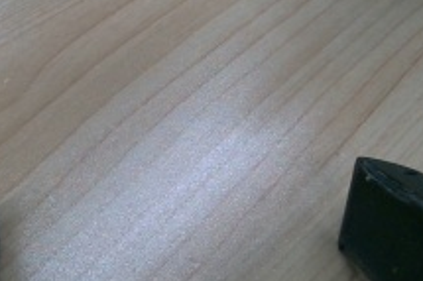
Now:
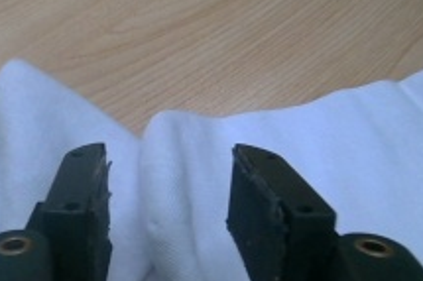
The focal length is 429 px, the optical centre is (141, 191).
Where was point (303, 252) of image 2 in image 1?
on the gripper
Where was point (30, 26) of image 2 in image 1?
out of view
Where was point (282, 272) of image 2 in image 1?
on the gripper
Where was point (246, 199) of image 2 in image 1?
on the gripper
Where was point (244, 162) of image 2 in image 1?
on the gripper
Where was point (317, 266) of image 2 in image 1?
on the gripper
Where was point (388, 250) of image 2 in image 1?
on the gripper
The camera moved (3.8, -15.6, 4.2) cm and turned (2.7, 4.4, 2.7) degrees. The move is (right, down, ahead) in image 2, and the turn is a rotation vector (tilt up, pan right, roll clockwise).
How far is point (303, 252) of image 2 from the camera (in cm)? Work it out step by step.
Same point in image 1: it moves with the camera, so can't triangulate
Depth ≈ 7.8 cm
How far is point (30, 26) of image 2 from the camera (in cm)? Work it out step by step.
Same point in image 1: out of view, so can't triangulate
Depth ≈ 18.5 cm
